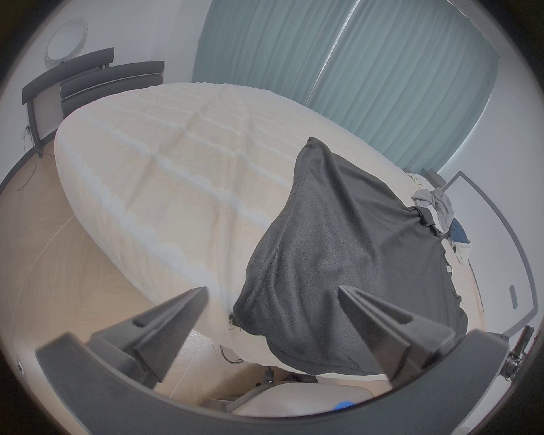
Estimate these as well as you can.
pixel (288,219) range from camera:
5.7 inches
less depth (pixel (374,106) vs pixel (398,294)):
Pixel (398,294)
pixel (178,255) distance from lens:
3.9 inches
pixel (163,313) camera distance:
2.1 inches
